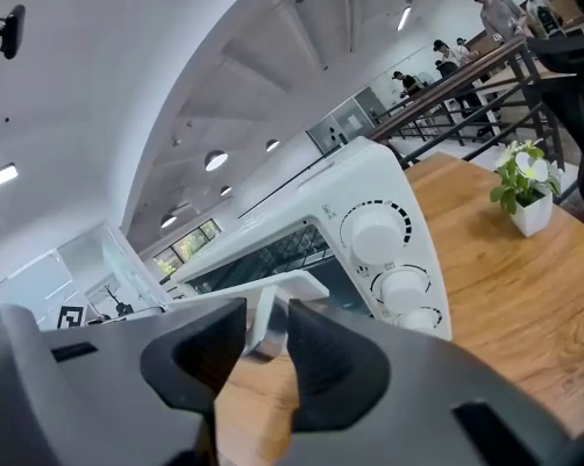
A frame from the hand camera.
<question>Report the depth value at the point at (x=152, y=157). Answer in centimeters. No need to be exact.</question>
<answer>150cm</answer>
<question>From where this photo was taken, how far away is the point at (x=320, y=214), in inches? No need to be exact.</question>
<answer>6in</answer>
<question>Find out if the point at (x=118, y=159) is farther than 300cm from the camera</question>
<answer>No</answer>
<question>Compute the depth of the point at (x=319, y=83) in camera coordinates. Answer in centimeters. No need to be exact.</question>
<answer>411cm</answer>
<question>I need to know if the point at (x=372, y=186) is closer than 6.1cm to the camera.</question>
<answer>No</answer>
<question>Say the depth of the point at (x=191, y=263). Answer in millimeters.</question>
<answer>271mm</answer>
